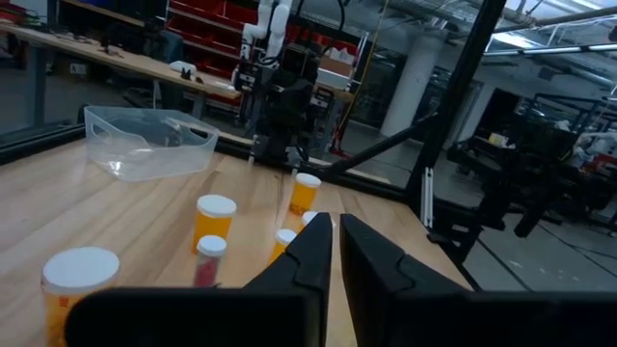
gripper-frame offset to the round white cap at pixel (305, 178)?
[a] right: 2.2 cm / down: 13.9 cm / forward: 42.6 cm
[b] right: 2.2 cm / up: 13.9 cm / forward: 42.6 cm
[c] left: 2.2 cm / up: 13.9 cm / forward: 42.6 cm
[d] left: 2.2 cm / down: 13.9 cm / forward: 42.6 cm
[d] left: 2.2 cm / down: 13.9 cm / forward: 42.6 cm
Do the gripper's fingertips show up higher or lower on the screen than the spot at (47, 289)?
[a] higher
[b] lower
[a] higher
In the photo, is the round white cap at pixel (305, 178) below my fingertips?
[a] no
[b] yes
[a] no
